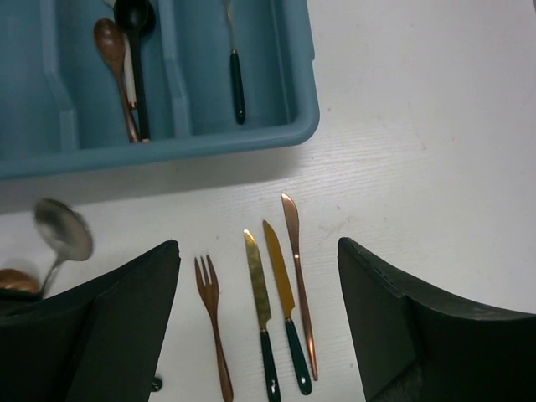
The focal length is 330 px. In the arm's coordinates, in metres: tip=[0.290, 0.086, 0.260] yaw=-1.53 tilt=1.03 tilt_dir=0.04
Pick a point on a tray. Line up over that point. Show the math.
Tray: at (62, 117)
Going straight down, the gripper lands at: (266, 252)
Gap right in the picture ~ -0.211 m
Gap up in the picture ~ 0.140 m
Picture right, in the arm's axes = (cos(yaw), sin(yaw)) = (cos(-1.53), sin(-1.53)) = (0.041, -0.999)
Picture up, in the arm's axes = (-sin(yaw), cos(yaw)) = (0.999, 0.041)
Move = gap right * picture right + gap up * picture up = -0.211 * (0.041, -0.999) + 0.140 * (0.999, 0.041) = (0.131, 0.217) m
Goal = tip + move = (0.290, 0.086) + (0.131, 0.217) = (0.421, 0.303) m
Length of the move = sqrt(0.131**2 + 0.217**2) = 0.253 m
Lined up already (within 0.02 m)? 0.253 >= 0.02, so no
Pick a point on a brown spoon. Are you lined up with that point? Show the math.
Brown spoon: at (106, 33)
Going straight down, the gripper lands at: (266, 252)
Gap right in the picture ~ -0.181 m
Gap up in the picture ~ 0.248 m
Picture right, in the arm's axes = (cos(yaw), sin(yaw)) = (cos(-1.53), sin(-1.53)) = (0.041, -0.999)
Picture up, in the arm's axes = (-sin(yaw), cos(yaw)) = (0.999, 0.041)
Move = gap right * picture right + gap up * picture up = -0.181 * (0.041, -0.999) + 0.248 * (0.999, 0.041) = (0.240, 0.191) m
Goal = tip + move = (0.290, 0.086) + (0.240, 0.191) = (0.530, 0.277) m
Length of the move = sqrt(0.240**2 + 0.191**2) = 0.307 m
Lined up (within 0.02 m)? 0.307 >= 0.02, so no
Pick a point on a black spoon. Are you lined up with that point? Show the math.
Black spoon: at (131, 12)
Going straight down, the gripper lands at: (266, 252)
Gap right in the picture ~ -0.153 m
Gap up in the picture ~ 0.271 m
Picture right, in the arm's axes = (cos(yaw), sin(yaw)) = (cos(-1.53), sin(-1.53)) = (0.041, -0.999)
Picture up, in the arm's axes = (-sin(yaw), cos(yaw)) = (0.999, 0.041)
Move = gap right * picture right + gap up * picture up = -0.153 * (0.041, -0.999) + 0.271 * (0.999, 0.041) = (0.264, 0.164) m
Goal = tip + move = (0.290, 0.086) + (0.264, 0.164) = (0.554, 0.250) m
Length of the move = sqrt(0.264**2 + 0.164**2) = 0.311 m
Lined up (within 0.02 m)? 0.311 >= 0.02, so no
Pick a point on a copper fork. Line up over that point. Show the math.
Copper fork: at (207, 280)
Going straight down, the gripper lands at: (266, 252)
Gap right in the picture ~ -0.068 m
Gap up in the picture ~ -0.031 m
Picture right, in the arm's axes = (cos(yaw), sin(yaw)) = (cos(-1.53), sin(-1.53)) = (0.041, -0.999)
Picture up, in the arm's axes = (-sin(yaw), cos(yaw)) = (0.999, 0.041)
Move = gap right * picture right + gap up * picture up = -0.068 * (0.041, -0.999) + (-0.031) * (0.999, 0.041) = (-0.034, 0.067) m
Goal = tip + move = (0.290, 0.086) + (-0.034, 0.067) = (0.256, 0.153) m
Length of the move = sqrt((-0.034)**2 + 0.067**2) = 0.075 m
Lined up already (within 0.02 m)? 0.075 >= 0.02, so no
